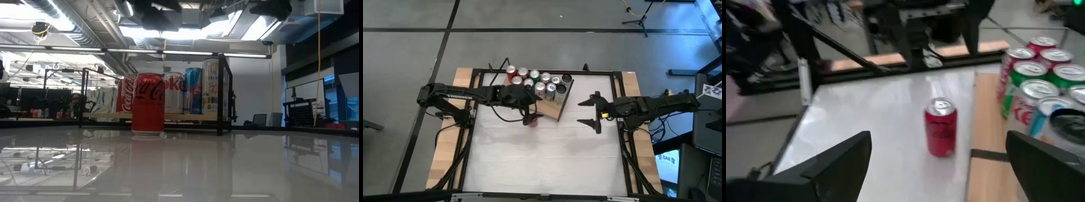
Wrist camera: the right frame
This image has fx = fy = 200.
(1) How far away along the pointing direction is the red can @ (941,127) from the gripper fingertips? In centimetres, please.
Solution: around 23.8 centimetres
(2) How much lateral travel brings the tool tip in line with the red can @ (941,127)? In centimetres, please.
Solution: right: 2.8 centimetres
